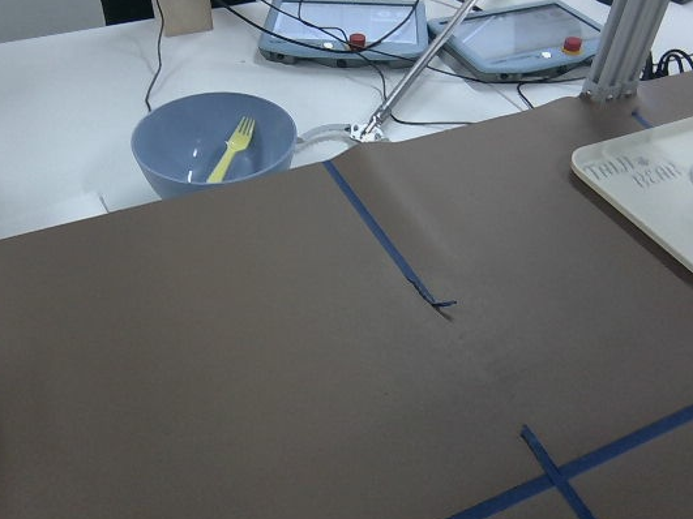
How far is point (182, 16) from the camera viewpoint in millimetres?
1077

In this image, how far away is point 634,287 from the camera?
1.835 ft

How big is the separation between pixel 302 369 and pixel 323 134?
0.487m

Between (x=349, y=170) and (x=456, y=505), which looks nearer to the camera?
(x=456, y=505)

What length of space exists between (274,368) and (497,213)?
0.289m

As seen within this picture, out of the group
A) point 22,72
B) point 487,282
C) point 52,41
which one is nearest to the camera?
point 487,282

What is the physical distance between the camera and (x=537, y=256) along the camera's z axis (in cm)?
58.2

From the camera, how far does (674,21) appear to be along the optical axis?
1221 millimetres

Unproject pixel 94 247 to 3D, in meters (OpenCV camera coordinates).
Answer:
(-0.238, -0.012, 0.565)

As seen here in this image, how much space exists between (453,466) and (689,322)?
0.259m

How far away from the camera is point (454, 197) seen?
64.0cm

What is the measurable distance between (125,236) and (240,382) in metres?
0.206

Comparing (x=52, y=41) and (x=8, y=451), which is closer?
(x=8, y=451)

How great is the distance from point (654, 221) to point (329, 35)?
0.646 m

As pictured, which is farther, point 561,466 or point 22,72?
point 22,72

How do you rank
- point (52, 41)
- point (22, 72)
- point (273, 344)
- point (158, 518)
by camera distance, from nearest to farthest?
point (158, 518) < point (273, 344) < point (22, 72) < point (52, 41)

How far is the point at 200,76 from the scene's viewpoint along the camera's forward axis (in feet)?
3.263

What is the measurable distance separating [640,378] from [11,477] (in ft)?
1.541

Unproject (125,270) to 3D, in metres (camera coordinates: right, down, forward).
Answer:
(-0.201, 0.010, 0.545)

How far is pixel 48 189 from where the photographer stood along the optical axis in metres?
0.774

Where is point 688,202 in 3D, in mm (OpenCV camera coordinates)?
(356, -59, 647)

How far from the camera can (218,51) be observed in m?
1.056

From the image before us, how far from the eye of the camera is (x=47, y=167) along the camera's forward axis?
80.8 cm
